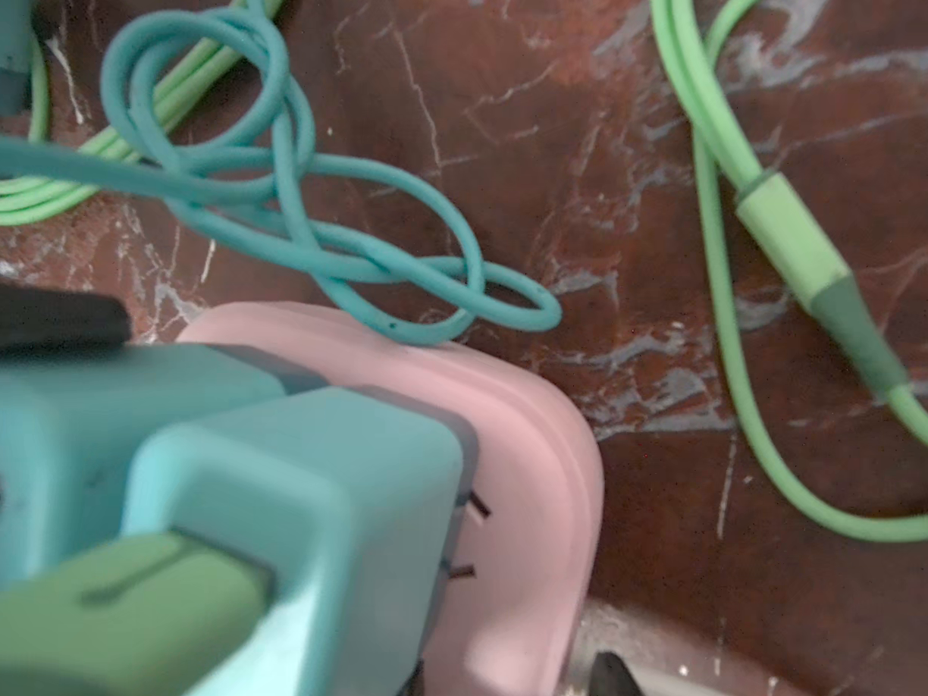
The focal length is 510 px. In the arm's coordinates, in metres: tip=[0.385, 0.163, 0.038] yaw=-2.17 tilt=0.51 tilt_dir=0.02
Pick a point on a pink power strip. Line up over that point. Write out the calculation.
Pink power strip: pixel (497, 649)
Spot straight below the gripper: (495, 674)
Gap right in the image ~ 0.002 m
Gap up in the image ~ 0.008 m
Image right, in the arm's axes = (cos(yaw), sin(yaw)) = (cos(-2.17), sin(-2.17)) = (-0.564, -0.826)
Image up, in the arm's axes = (-sin(yaw), cos(yaw)) = (0.826, -0.564)
Move = gap right * image right + gap up * image up = 0.002 * (-0.564, -0.826) + 0.008 * (0.826, -0.564) = (0.005, -0.006) m
New position = tip + move = (0.385, 0.163) + (0.005, -0.006) = (0.390, 0.157) m
Distance to move = sqrt(0.005**2 + (-0.006)**2) = 0.008 m
Lined up before moving (within 0.02 m)? 0.008 < 0.02, so yes
